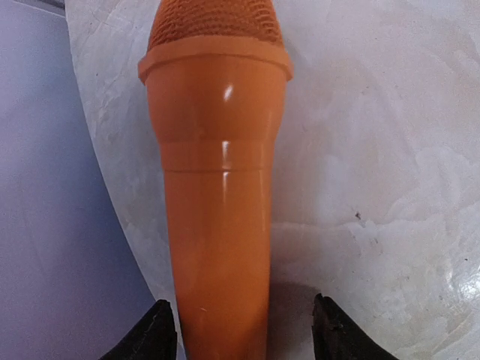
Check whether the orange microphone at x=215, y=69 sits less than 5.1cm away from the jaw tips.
no

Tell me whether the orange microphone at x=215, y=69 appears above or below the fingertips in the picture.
above

